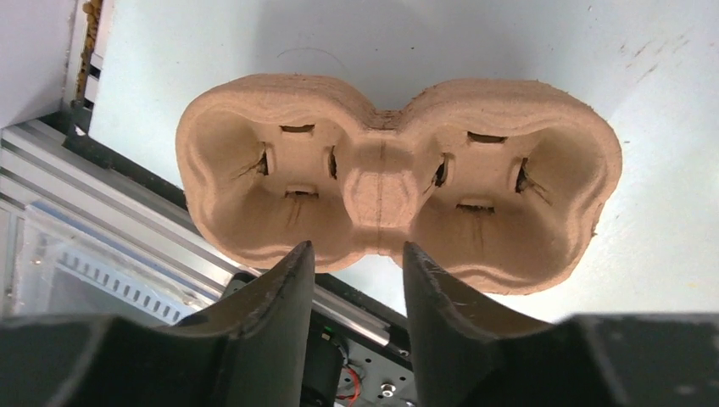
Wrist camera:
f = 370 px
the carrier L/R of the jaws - right
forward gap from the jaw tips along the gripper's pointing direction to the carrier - 3.4 cm
